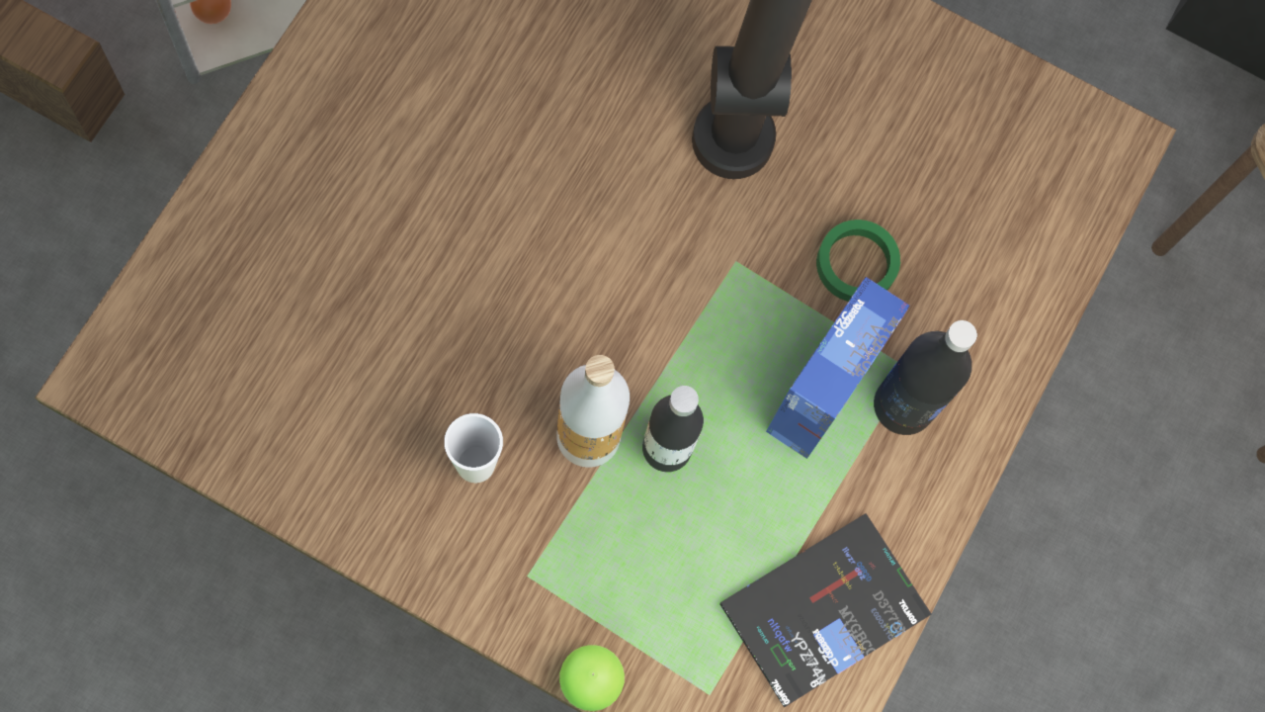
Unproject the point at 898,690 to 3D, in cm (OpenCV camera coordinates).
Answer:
(41.1, 51.6, 282.7)

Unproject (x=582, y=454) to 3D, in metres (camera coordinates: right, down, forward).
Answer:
(-0.058, 0.114, 2.120)

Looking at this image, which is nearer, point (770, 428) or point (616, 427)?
point (616, 427)

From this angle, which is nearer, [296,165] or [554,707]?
[296,165]

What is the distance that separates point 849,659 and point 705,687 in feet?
0.560

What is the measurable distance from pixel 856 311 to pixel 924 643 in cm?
96.9

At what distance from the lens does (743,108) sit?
2.115 metres

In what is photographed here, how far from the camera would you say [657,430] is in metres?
2.049

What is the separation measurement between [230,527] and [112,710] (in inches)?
12.66

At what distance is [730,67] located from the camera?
81.63 inches

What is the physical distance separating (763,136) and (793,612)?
58.8 cm

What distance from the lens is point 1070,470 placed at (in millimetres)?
2942

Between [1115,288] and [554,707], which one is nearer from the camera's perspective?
[554,707]

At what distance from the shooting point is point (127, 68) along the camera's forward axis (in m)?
3.030

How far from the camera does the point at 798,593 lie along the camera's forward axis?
214.0 cm

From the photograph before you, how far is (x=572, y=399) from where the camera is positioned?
1.986 metres

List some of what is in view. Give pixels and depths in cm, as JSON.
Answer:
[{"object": "bottle", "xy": [673, 430], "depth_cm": 203.0}]

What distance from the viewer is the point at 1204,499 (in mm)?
2942
